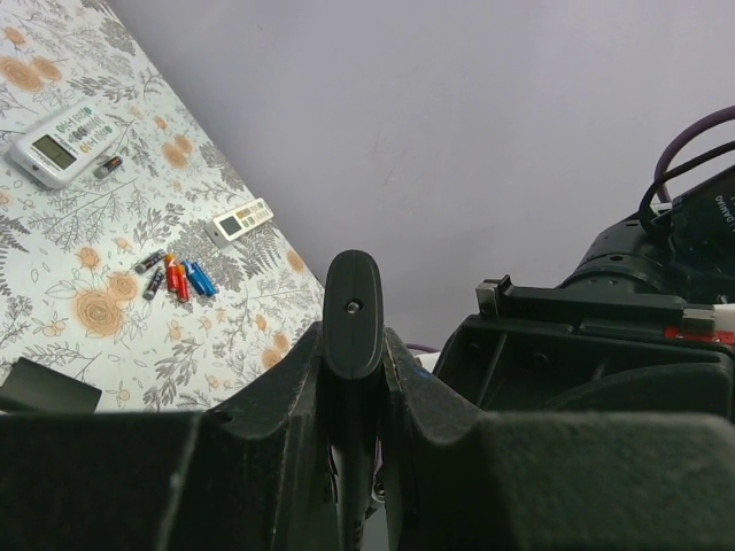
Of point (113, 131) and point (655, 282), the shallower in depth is point (655, 282).
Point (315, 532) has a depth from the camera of 3.3 inches.
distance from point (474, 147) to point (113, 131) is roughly 19.2 inches
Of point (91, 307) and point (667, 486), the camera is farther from point (91, 307).
